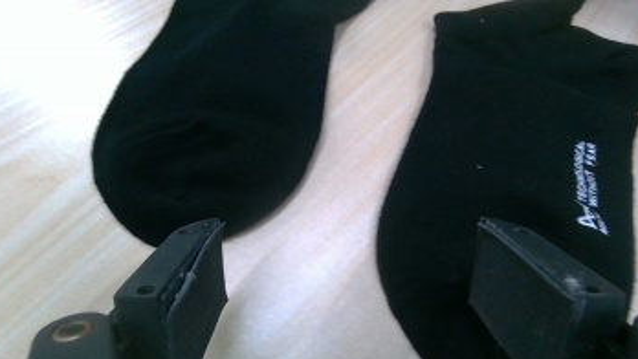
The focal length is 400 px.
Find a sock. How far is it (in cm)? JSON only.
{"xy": [516, 156], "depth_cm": 15.1}
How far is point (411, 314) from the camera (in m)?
0.121
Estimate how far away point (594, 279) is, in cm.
6.9
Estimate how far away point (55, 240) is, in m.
0.127
